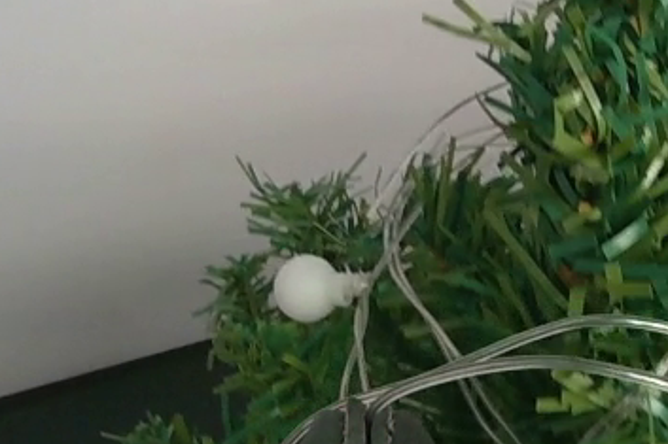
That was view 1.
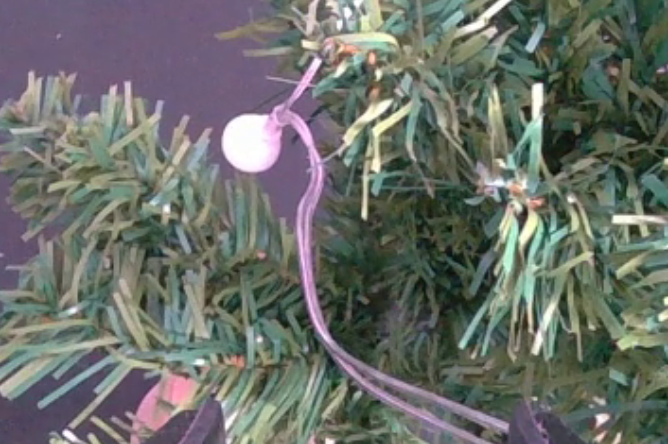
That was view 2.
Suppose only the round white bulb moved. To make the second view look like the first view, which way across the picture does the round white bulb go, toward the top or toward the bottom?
Toward the bottom.
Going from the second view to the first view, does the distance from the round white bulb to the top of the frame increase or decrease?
Increase.
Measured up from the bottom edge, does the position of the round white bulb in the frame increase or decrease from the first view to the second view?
Increase.
